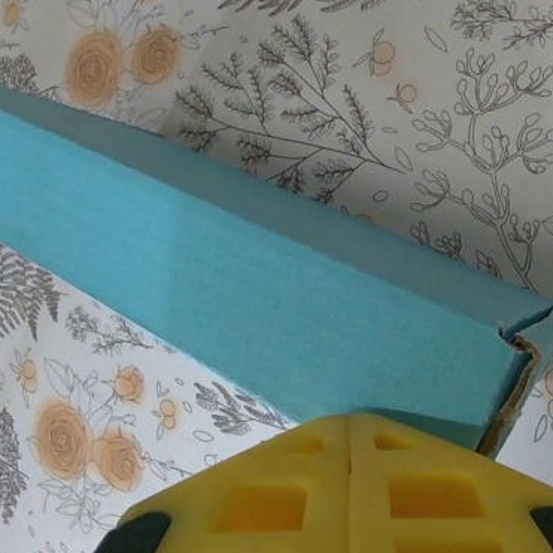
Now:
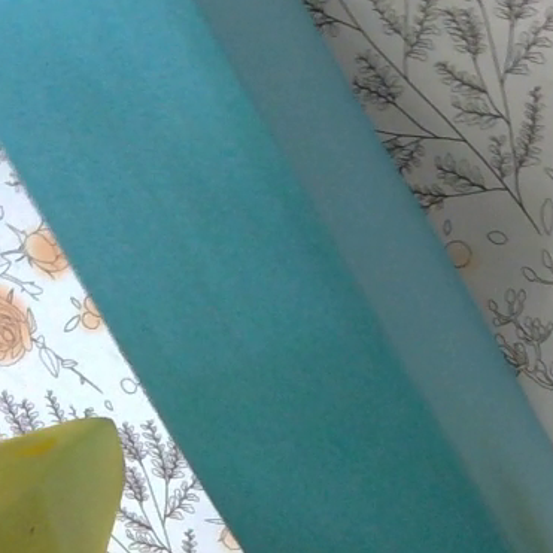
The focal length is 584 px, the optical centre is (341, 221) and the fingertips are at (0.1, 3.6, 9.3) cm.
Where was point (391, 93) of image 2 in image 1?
[265, 150]
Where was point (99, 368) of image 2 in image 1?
[188, 457]
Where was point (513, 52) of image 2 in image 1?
[319, 76]
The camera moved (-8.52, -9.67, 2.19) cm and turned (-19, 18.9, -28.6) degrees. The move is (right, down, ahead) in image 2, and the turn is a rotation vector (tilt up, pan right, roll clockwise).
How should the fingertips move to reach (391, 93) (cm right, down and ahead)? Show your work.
Match in image 1: (265, 150)
Lens distortion: small
With the camera's turn undone = (265, 150) rotated by (19, -18.9, 28.6) degrees = (148, -164)
Disparity in y = -164 - 93 = -257 px
Pixels from centre = -164 - 221 = -385 px
Depth = (focal length * move down - pixels from centre * move ahead) / disparity = (584 * (-9.67) - (-385) * 2.19) / (-257) = (-5647.28 - (-843.15)) / (-257) = -4804.13 / (-257) = 18.7 cm
Right of the camera = (x - centre x) * depth / focal length = (391 - 341) * 18.7 / 584 = 1.6 cm
Down from the camera = (y - centre y) * depth / focal length = (93 - 221) * 18.7 / 584 = -4.1 cm
From the fingertips = (right, down, depth) - fingertips = (1.6, -4.1, 18.7) - (0.1, 3.6, 9.3) = (1.5, -7.7, 9.4) cm
If I closed now, would that point be between the fingertips? no
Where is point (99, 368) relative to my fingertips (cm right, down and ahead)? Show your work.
Match in image 1: (188, 457)
Lens distortion: small
With the camera's turn undone = (188, 457) rotated by (19, -18.9, 28.6) degrees = (-87, 117)
Disparity in y = 117 - 368 = -251 px
Pixels from centre = 117 - 221 = -104 px
Depth = (focal length * move down - pixels from centre * move ahead) / disparity = (584 * (-9.67) - (-104) * 2.19) / (-251) = (-5647.28 - (-227.76)) / (-251) = -5419.52 / (-251) = 21.6 cm
Right of the camera = (x - centre x) * depth / focal length = (99 - 341) * 21.6 / 584 = -9.0 cm
Down from the camera = (y - centre y) * depth / focal length = (368 - 221) * 21.6 / 584 = 5.4 cm
From the fingertips = (right, down, depth) - fingertips = (-9.0, 5.4, 21.6) - (0.1, 3.6, 9.3) = (-9.1, 1.8, 12.3) cm
If I closed now, would that point be between the fingertips? no
